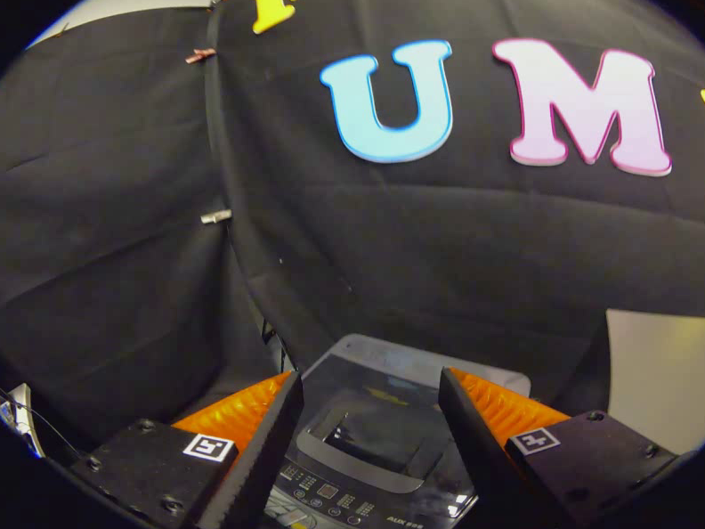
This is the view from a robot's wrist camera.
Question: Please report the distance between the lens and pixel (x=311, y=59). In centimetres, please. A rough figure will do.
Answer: Estimated at 55 centimetres.

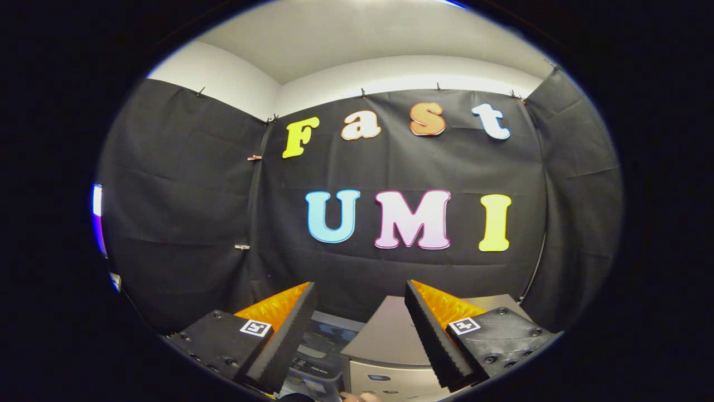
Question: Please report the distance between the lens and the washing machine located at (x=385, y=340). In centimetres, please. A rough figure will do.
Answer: Estimated at 26 centimetres.

